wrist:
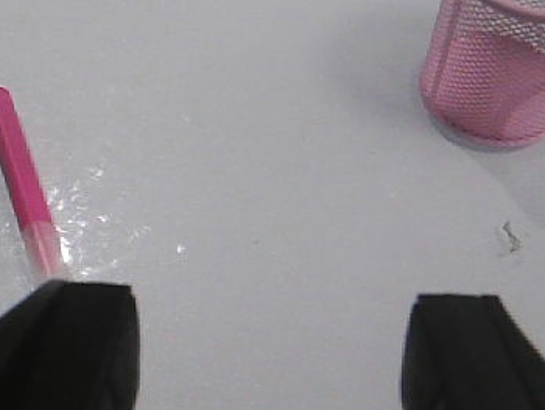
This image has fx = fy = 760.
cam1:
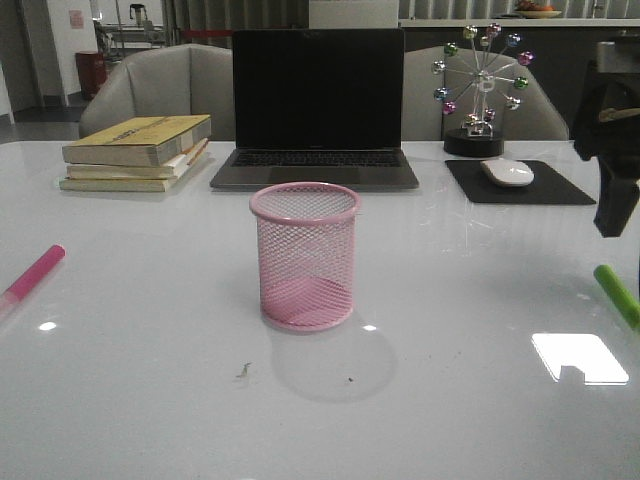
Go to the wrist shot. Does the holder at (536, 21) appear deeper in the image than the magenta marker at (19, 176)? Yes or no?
No

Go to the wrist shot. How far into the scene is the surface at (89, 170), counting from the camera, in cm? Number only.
39.5

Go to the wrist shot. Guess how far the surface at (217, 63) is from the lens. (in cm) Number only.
43.5

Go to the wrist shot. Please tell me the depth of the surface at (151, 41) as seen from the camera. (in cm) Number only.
44.4

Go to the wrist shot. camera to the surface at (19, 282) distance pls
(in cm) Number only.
36.1

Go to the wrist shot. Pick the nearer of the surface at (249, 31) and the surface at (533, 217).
surface at (533, 217)

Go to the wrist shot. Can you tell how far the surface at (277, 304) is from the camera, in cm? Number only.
35.6

